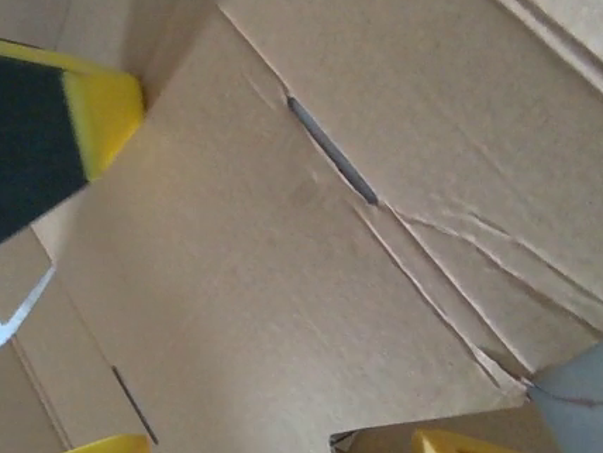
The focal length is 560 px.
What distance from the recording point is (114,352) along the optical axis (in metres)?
0.233

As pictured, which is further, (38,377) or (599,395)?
(38,377)

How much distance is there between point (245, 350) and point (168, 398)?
0.053 meters

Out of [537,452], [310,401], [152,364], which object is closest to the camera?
[537,452]

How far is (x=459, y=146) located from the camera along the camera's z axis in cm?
13.1

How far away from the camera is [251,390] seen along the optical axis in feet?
0.603

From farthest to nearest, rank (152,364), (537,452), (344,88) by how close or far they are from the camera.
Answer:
(152,364) → (344,88) → (537,452)

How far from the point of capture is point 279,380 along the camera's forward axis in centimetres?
17.5

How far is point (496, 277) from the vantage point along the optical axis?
0.129 meters

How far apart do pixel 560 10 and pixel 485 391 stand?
8.6 centimetres

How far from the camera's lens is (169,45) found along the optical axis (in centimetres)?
18.4

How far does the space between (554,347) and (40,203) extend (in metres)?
0.148

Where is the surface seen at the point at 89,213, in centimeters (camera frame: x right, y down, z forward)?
(-8.9, -0.5, 22.8)

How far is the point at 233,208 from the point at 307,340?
48 mm

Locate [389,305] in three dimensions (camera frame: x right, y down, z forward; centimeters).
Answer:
(2.3, 2.1, 14.8)

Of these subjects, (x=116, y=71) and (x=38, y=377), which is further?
(x=38, y=377)

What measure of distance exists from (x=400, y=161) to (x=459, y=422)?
6.3 centimetres

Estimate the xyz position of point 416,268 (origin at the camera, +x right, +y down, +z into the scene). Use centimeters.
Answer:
(2.9, 1.1, 14.1)

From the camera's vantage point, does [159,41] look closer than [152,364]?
Yes

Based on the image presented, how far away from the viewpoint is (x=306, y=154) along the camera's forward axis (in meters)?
0.157

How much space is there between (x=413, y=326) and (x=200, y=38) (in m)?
0.109

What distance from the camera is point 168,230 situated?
0.198 meters

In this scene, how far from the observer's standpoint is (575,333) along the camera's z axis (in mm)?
121
